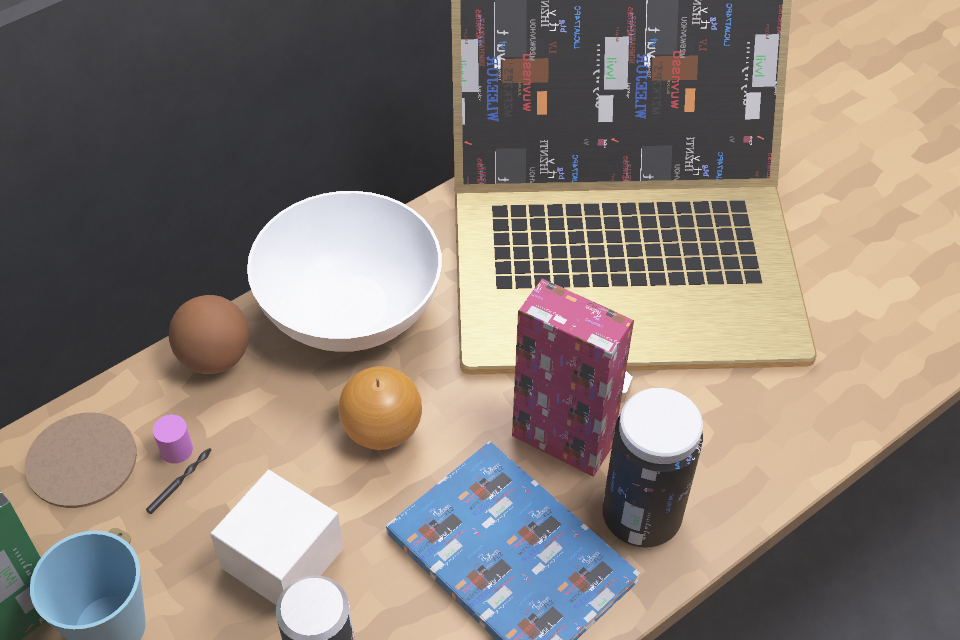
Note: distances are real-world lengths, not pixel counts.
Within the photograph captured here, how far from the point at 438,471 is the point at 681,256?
34.2 centimetres

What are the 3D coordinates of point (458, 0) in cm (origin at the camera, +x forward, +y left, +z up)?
(128.8, 2.1, 31.5)

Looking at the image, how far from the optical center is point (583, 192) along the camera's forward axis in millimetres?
1363

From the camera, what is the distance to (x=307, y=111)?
150.4cm

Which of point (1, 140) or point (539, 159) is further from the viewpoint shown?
point (539, 159)

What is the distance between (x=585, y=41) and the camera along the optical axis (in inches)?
51.43

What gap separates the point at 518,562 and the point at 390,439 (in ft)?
0.51

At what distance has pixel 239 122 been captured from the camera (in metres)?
1.45

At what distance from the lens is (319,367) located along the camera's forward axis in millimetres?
1237

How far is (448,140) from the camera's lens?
1.71 m

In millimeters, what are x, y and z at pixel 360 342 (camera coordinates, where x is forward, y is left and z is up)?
(1184, 108, -20)

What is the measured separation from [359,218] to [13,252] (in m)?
0.37

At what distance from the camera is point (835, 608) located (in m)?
1.75

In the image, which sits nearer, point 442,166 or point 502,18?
point 502,18

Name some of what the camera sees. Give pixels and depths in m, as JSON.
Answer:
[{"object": "box", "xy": [569, 375], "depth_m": 1.071}, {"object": "cylinder", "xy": [173, 439], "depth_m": 1.145}]

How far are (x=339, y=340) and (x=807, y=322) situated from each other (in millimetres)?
451

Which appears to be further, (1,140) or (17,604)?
(1,140)

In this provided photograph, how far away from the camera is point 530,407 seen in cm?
113.9
